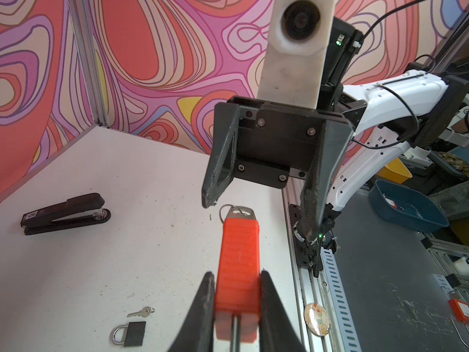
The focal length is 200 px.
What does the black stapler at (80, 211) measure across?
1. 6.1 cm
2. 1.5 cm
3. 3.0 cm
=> 1
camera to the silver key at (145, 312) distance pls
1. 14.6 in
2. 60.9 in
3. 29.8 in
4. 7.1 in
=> 1
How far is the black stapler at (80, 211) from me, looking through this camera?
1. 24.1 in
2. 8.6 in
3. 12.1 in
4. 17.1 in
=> 4
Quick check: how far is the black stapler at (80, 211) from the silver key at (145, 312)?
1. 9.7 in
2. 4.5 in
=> 1
